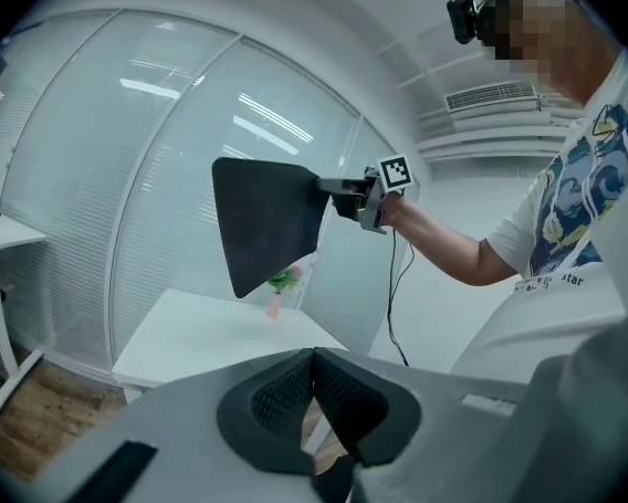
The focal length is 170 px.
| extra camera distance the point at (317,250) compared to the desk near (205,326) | 63.7 cm |
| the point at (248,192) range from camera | 25.2 cm |
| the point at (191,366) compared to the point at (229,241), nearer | The point at (229,241) |
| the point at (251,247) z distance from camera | 27.8 cm |
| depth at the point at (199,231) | 77.6 cm |
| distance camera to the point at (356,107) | 120.7 cm |
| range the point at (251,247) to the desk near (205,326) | 48.8 cm |
